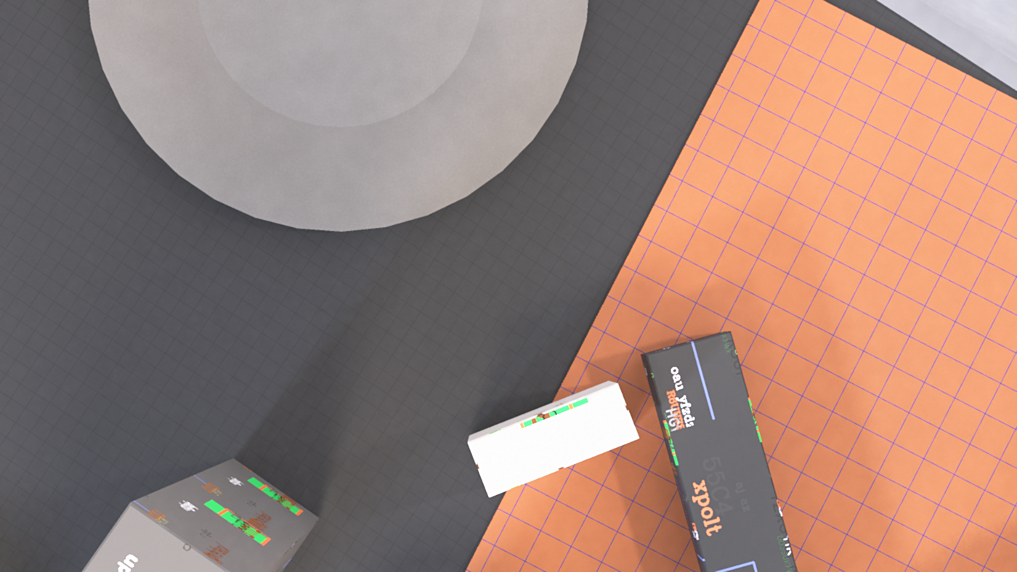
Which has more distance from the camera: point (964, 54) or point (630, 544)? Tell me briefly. Comparing how far point (630, 544) and point (964, 54) are from the camera, the farther is point (964, 54).
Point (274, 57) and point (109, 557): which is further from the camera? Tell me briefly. Of the pair point (274, 57) and point (109, 557), the one farther out is point (274, 57).
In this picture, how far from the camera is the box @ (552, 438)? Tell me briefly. Seen from the camera, the box @ (552, 438) lies at a depth of 94.1 cm.
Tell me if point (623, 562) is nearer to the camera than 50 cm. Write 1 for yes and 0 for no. 0
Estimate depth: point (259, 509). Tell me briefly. In camera coordinates, point (259, 509) has a depth of 91.1 cm.
